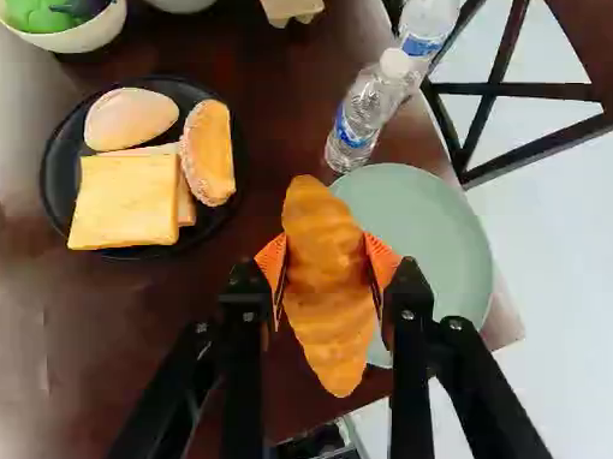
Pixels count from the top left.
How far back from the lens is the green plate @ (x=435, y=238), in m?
Looks like 0.396 meters.
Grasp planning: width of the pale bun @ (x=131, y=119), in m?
Best guess: 0.072 meters.
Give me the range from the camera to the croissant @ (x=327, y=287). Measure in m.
The camera is 0.167 meters from the croissant @ (x=327, y=287).
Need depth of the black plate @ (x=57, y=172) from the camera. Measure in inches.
14.1 inches.
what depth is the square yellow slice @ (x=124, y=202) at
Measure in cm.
Maybe 32.8 centimeters.
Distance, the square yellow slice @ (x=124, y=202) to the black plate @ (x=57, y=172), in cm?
About 12.0 centimeters apart.
